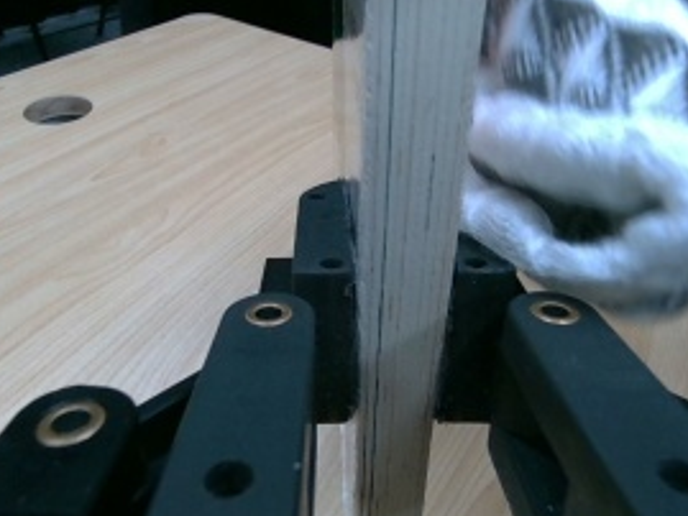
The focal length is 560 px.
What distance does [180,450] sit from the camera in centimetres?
5.3

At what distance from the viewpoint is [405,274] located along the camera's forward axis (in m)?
0.070

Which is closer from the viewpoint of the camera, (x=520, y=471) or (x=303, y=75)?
(x=520, y=471)

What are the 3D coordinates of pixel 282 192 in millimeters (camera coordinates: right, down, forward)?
(-40, -43, 361)

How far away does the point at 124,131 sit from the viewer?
400 millimetres

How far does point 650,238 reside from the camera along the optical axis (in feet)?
0.271

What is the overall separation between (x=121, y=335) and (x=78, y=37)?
215.2cm

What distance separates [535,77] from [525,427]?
0.183 ft

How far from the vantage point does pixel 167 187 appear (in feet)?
1.154

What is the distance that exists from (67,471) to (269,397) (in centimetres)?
2.1

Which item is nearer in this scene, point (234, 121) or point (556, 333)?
point (556, 333)

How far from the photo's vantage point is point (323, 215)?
0.332 feet

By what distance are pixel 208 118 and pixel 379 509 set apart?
384 millimetres

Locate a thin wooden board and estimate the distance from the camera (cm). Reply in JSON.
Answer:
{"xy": [407, 167], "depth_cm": 6.3}

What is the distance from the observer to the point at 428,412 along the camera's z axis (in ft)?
0.271

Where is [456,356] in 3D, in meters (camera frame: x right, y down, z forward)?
(0.017, 0.015, 0.085)

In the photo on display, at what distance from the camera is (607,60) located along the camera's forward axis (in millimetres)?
86

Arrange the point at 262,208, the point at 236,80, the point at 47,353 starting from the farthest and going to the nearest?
the point at 236,80 > the point at 262,208 > the point at 47,353
